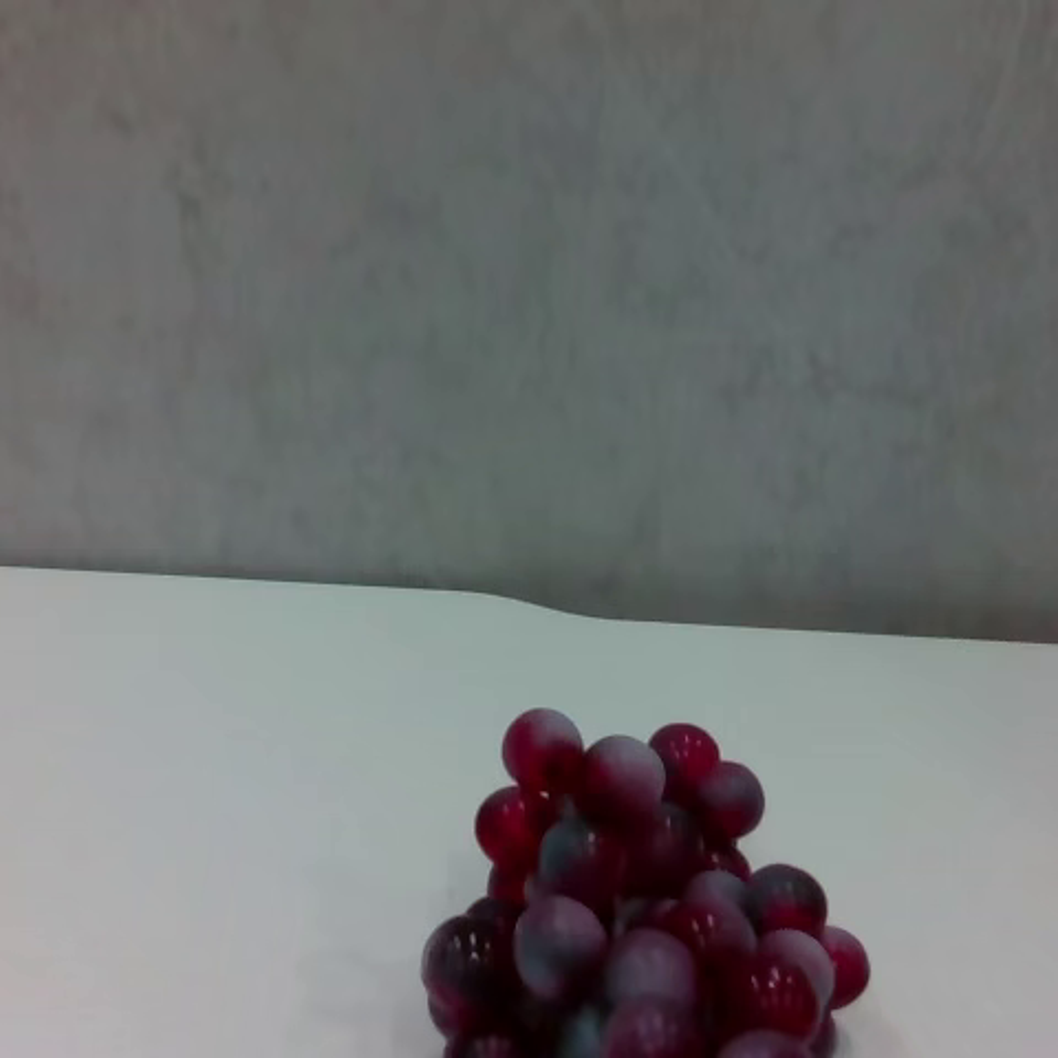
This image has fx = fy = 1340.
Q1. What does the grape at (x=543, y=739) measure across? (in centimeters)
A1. around 1.7 cm

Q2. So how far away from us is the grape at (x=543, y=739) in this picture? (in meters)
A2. around 0.292 m

